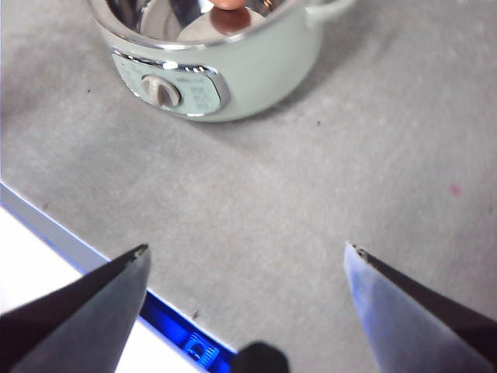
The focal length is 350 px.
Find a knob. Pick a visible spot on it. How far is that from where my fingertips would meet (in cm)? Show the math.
Where the fingertips would meet: at (257, 269), depth ≈ 12.3 cm
Knob: at (163, 93), depth ≈ 33.7 cm
Ahead = object depth − fingertip depth = 33.7 − 12.3 = 21.4 cm
Right of the fingertips ≈ -8.9 cm
Down from the fingertips ≈ -11.8 cm
Straight-line distance = √(ahead² + right² + down²) = √(21.4² + (-8.9)² + (-11.8)²) = 26.0 cm
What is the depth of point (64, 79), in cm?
47.2
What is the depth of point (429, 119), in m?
0.391
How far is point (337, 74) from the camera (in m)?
0.428
